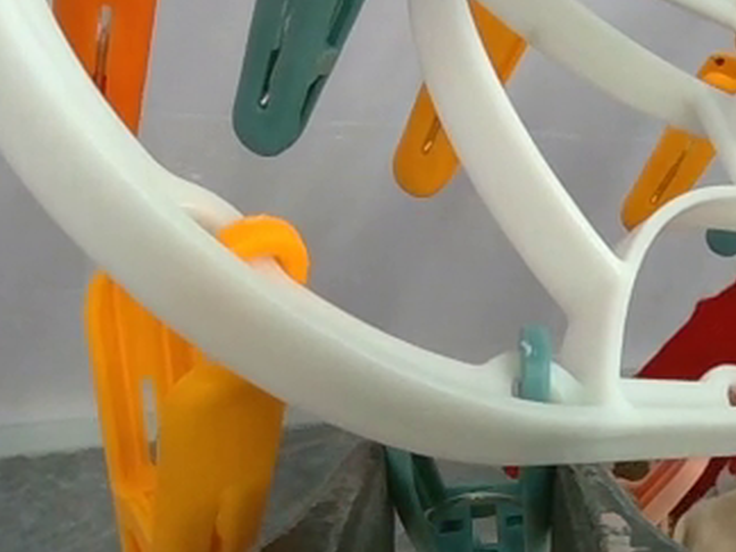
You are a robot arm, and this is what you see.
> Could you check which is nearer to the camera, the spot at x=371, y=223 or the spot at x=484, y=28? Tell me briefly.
The spot at x=484, y=28 is nearer the lens.
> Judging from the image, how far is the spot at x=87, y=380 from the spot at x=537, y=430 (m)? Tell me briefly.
It's about 0.538 m.
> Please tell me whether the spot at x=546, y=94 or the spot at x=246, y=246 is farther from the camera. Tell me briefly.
Looks like the spot at x=546, y=94.
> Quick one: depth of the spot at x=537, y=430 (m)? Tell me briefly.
0.114 m, roughly.
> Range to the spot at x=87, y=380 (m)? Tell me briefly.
The spot at x=87, y=380 sits about 0.616 m away.
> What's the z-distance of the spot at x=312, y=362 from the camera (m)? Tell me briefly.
I'd say 0.103 m.
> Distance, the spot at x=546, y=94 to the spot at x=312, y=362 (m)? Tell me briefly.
It comes to 0.464 m.
